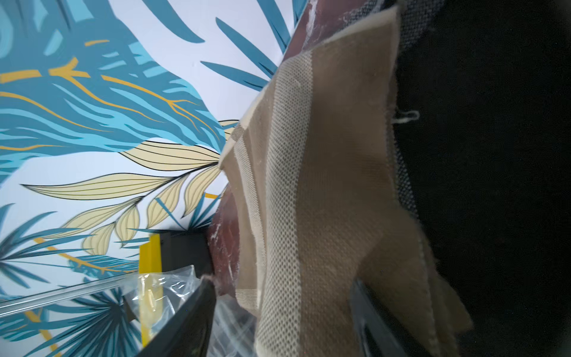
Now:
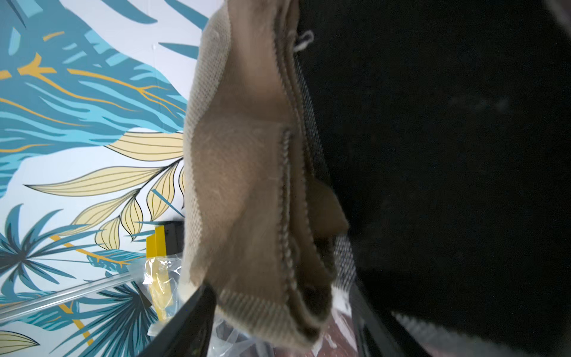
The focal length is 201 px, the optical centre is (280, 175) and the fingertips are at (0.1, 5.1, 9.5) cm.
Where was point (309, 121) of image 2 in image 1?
[403, 192]
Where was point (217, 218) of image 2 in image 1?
[325, 294]
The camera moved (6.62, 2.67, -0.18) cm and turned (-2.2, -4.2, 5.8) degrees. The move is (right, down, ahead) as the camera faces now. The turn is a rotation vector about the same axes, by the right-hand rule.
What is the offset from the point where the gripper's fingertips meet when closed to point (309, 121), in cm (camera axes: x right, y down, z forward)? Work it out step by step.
Same point in image 1: (403, 192)
Lens distortion: small
With the camera's turn undone = (403, 192) rotated by (2.2, 4.2, -5.8) degrees = (425, 171)
Shift in x = 425 − 309 = 116 px
Pixels from centre = 425 − 280 = 145 px
Depth = (focal length × move right − pixels from centre × move ahead) ÷ shift = (201 × 6.62 − 145 × (-0.18)) ÷ 116 = (1330.62 − (-26.1)) ÷ 116 = 1356.72 ÷ 116 = 11.7 cm
Right of the camera ≈ 1.7 cm
Down from the camera ≈ -2.9 cm
Offset = (right, down, depth) − fingertips = (1.7, -2.9, 11.7) − (0.1, 5.1, 9.5) = (1.6, -8.0, 2.2) cm
Between the fingers? no
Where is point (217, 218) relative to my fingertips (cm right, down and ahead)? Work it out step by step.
Same point in image 1: (325, 294)
Lens distortion: small
With the camera's turn undone = (325, 294) rotated by (2.2, 4.2, -5.8) degrees = (351, 280)
Shift in x = 351 − 217 = 134 px
Pixels from centre = 351 − 280 = 71 px
Depth = (focal length × move right − pixels from centre × move ahead) ÷ shift = (201 × 6.62 − 71 × (-0.18)) ÷ 134 = (1330.62 − (-12.78)) ÷ 134 = 1343.4 ÷ 134 = 10.0 cm
Right of the camera ≈ -3.2 cm
Down from the camera ≈ 2.0 cm
Offset = (right, down, depth) − fingertips = (-3.2, 2.0, 10.0) − (0.1, 5.1, 9.5) = (-3.3, -3.1, 0.5) cm
Between the fingers? no
